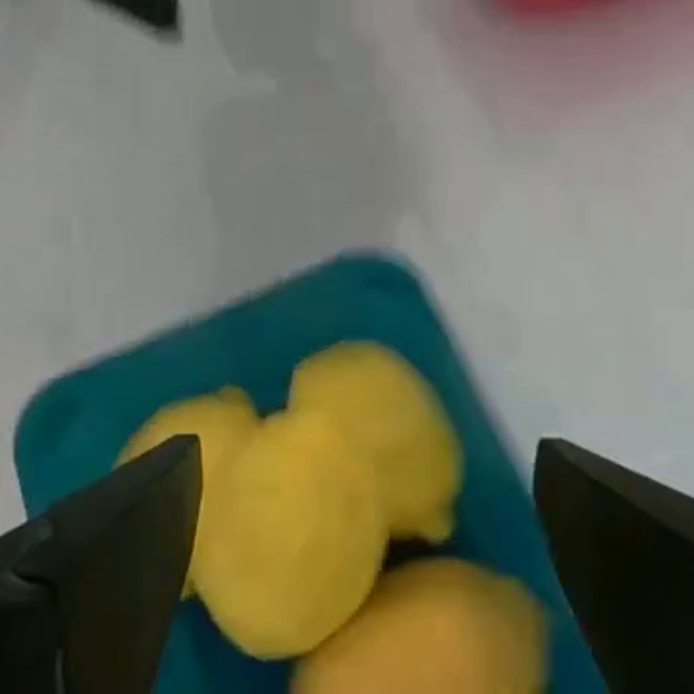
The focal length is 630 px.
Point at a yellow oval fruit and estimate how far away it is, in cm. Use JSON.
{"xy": [357, 384], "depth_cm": 19.3}
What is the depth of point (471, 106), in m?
0.280
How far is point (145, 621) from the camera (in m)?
0.079
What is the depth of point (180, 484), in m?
0.090
